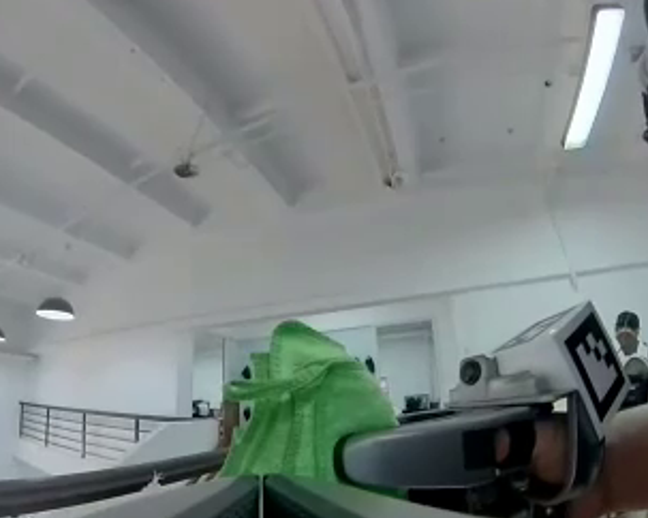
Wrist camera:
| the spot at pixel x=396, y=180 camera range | 3.41 m |
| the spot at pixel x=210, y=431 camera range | 2.89 m |
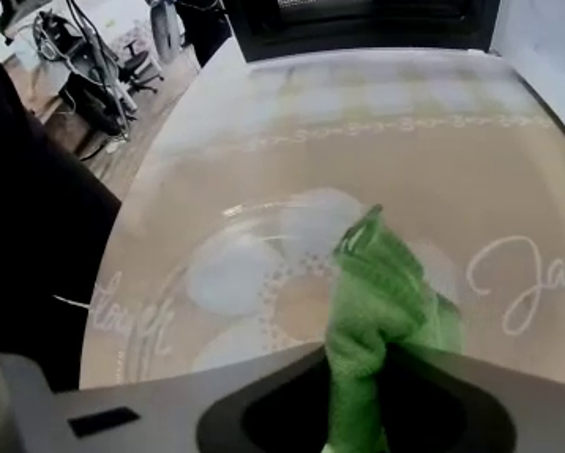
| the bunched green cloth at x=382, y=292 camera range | 0.09 m |
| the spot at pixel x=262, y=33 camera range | 0.29 m |
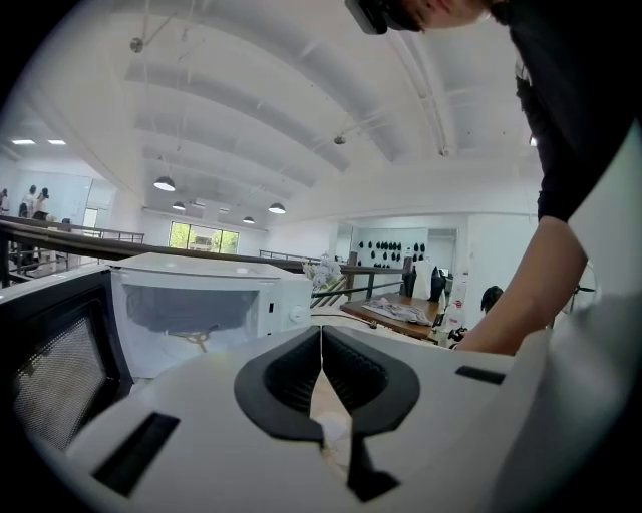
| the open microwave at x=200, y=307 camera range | 0.39 m |
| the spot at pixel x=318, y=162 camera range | 3.63 m |
